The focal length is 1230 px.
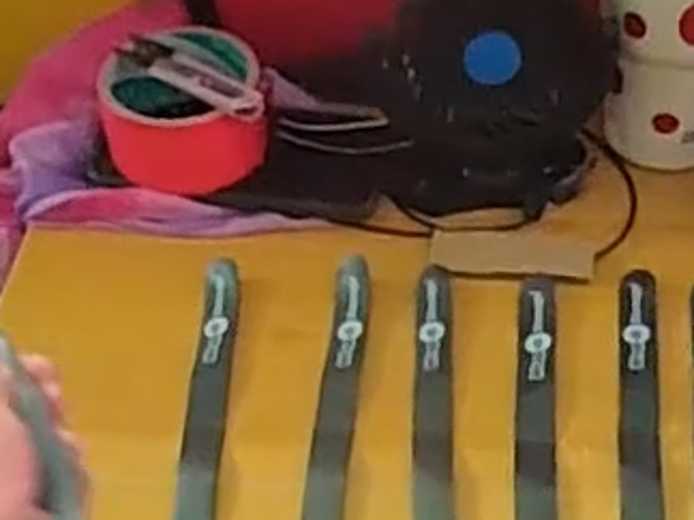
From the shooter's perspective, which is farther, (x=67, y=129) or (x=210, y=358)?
(x=67, y=129)

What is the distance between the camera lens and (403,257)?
657 mm

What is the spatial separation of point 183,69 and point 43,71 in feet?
0.342

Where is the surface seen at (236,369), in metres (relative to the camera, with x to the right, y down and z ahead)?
(-0.055, 0.055, 0.617)

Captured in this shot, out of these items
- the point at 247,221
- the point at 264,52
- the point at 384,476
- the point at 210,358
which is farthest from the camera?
the point at 264,52

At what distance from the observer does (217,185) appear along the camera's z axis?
0.693m

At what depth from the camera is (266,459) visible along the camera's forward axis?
1.894 ft

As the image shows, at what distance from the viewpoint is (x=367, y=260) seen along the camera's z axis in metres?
0.657

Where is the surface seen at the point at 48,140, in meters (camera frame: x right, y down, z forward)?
(-0.171, -0.068, 0.726)

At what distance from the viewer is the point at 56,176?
71.4 centimetres

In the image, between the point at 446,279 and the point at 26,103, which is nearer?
the point at 446,279

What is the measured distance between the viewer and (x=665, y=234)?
2.144 ft

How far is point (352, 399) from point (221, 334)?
81mm

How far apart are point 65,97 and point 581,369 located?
346mm

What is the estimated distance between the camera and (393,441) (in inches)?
22.69

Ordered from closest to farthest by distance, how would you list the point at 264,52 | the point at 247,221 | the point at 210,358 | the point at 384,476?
the point at 384,476, the point at 210,358, the point at 247,221, the point at 264,52

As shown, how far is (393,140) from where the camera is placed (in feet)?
2.255

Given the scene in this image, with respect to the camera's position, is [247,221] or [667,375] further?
[247,221]

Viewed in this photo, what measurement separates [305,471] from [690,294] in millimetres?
218

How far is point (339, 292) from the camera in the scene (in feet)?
2.115

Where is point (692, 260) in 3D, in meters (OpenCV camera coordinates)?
(0.182, 0.000, 0.635)

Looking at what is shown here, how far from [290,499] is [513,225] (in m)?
0.205

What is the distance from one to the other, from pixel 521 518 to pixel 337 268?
0.603 feet
